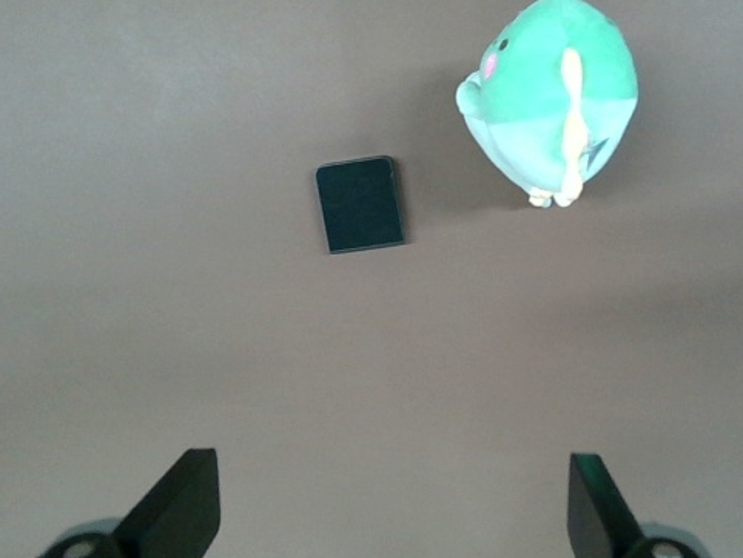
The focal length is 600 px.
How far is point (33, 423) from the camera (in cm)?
62.7
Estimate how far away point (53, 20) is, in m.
0.535
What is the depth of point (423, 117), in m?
0.546
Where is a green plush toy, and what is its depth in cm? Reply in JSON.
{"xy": [549, 100], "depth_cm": 36.6}
